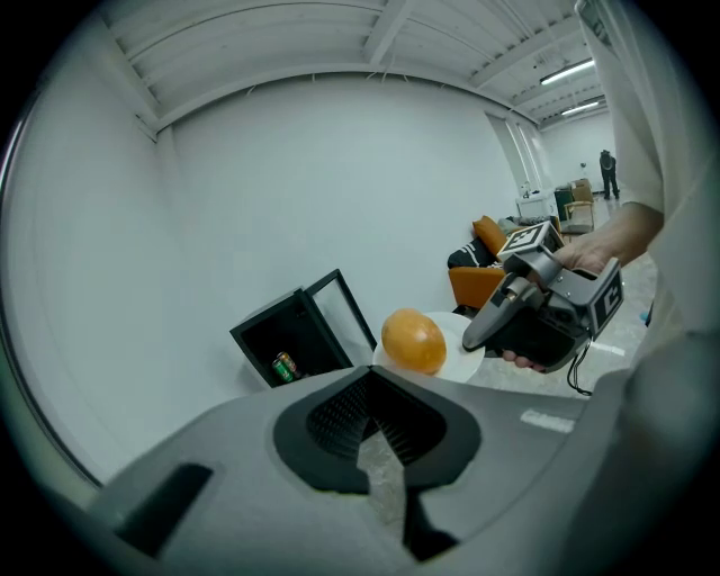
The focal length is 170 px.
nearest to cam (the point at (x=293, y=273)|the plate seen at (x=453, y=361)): plate seen at (x=453, y=361)
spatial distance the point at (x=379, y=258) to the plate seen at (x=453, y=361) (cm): 116
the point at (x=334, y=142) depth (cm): 110
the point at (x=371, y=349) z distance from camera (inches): 45
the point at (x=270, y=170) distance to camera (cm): 97
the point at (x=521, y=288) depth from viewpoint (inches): 6
